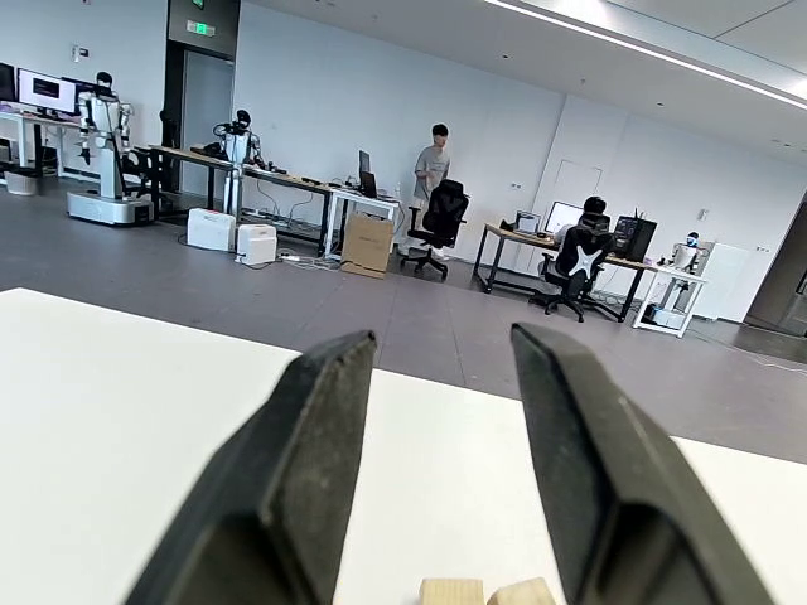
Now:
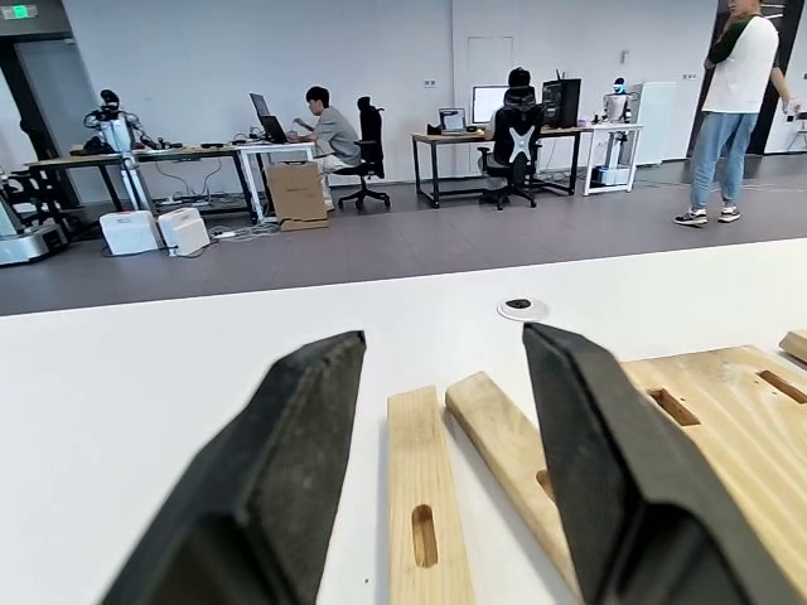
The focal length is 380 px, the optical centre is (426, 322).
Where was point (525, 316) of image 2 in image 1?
hidden
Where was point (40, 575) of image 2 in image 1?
out of view
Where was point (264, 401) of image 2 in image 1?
on the gripper
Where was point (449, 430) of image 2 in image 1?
out of view
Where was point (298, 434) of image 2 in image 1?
on the gripper
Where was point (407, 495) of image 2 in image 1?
out of view
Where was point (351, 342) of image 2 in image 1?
on the gripper
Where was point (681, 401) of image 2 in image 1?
out of view
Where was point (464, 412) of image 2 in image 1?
out of view
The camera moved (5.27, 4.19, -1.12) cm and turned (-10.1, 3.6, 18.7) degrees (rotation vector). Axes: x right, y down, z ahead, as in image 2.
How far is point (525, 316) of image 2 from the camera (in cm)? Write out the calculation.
Match in image 1: hidden, so can't triangulate
Depth: about 42.9 cm
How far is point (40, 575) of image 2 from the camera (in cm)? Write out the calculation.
Match in image 1: out of view, so can't triangulate
Depth: about 19.4 cm
